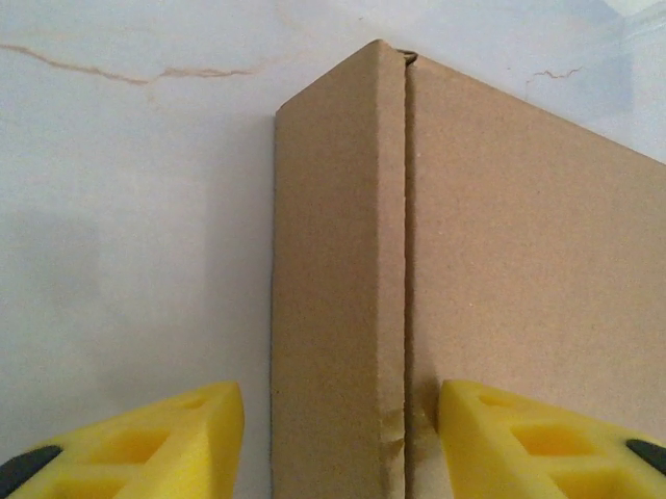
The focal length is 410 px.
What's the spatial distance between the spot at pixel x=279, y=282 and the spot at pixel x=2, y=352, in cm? about 6.4 centimetres
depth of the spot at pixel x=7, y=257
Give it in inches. about 3.4 inches
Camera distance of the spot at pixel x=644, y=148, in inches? about 12.5 inches
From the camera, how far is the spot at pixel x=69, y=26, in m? about 0.094 metres
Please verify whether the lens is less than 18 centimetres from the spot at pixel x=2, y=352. yes
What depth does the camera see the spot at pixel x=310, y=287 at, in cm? about 10.3 centimetres
